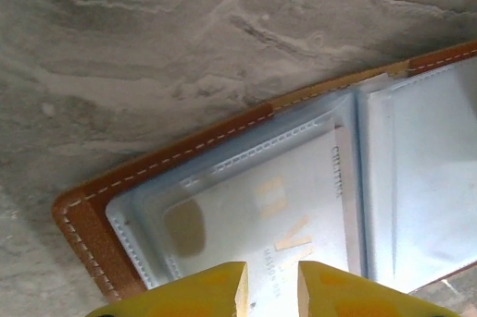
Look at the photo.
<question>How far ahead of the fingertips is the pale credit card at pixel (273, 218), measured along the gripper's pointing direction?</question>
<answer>1.7 cm</answer>
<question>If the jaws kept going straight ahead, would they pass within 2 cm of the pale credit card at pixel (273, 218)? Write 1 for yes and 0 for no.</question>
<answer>1</answer>
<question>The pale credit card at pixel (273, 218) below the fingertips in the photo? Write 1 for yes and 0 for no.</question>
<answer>0</answer>
